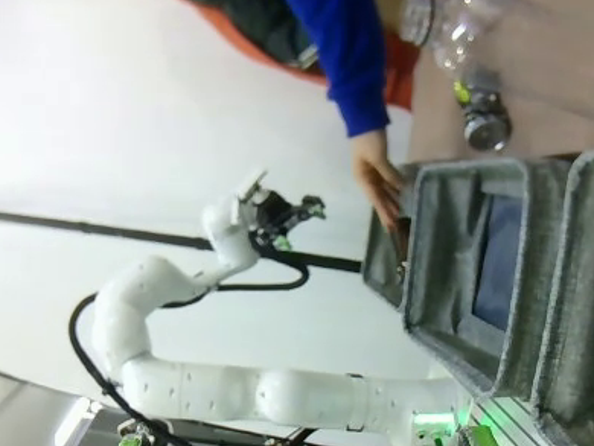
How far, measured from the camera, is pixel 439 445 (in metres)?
0.963

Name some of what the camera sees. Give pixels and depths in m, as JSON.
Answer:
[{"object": "black can", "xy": [483, 117], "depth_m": 0.734}]

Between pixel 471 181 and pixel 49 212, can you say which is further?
pixel 49 212

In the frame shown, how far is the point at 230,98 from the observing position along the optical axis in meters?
1.431

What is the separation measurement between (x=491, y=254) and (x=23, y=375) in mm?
1903

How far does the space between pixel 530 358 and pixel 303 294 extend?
1.106 metres

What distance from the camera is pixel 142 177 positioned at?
4.794 feet

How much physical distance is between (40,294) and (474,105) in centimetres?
144.3

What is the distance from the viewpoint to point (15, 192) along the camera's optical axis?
146.5 cm

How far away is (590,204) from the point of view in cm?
38.6

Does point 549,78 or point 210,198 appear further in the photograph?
point 210,198

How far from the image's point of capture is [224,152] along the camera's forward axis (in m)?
1.450

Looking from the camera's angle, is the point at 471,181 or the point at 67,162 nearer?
the point at 471,181

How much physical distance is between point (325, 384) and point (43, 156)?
101.9cm

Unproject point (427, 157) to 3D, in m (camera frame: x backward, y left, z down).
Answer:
(-1.008, -0.241, -0.124)

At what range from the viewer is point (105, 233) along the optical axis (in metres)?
1.476

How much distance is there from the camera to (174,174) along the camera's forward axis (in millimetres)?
1459

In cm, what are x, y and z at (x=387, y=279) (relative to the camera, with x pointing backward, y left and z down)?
(-103.2, -17.1, 10.5)
